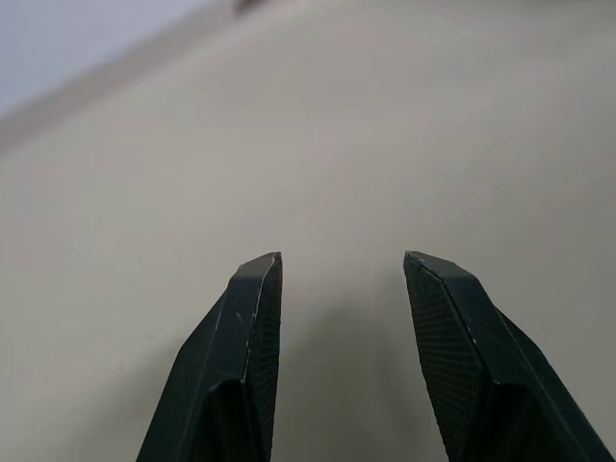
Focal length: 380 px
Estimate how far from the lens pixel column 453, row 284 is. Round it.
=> ~7 centimeters
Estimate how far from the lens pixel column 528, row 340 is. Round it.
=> ~6 centimeters
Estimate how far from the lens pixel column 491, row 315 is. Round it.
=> ~7 centimeters
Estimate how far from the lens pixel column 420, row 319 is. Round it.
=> ~8 centimeters
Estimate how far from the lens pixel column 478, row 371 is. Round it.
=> ~6 centimeters
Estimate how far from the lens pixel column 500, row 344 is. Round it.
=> ~6 centimeters
